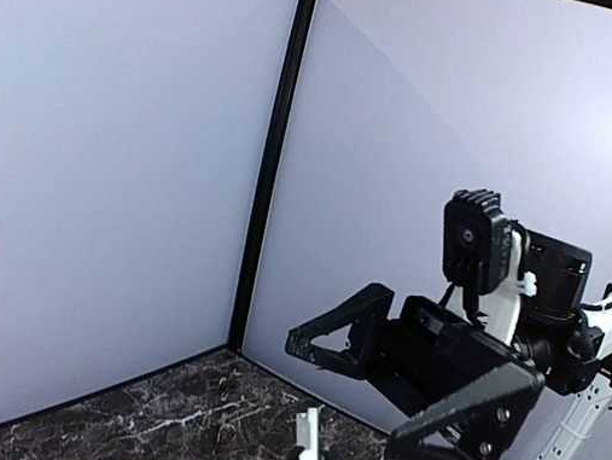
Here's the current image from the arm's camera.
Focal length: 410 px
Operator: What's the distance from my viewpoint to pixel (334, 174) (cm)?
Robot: ~91.1 centimetres
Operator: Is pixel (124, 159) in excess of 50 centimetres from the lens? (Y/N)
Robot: Y
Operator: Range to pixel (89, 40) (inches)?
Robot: ~21.0 inches
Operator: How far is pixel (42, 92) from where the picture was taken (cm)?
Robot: ~50.1 centimetres
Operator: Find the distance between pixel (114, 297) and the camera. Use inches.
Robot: ~28.3 inches
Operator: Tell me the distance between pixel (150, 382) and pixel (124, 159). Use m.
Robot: ~0.455 metres
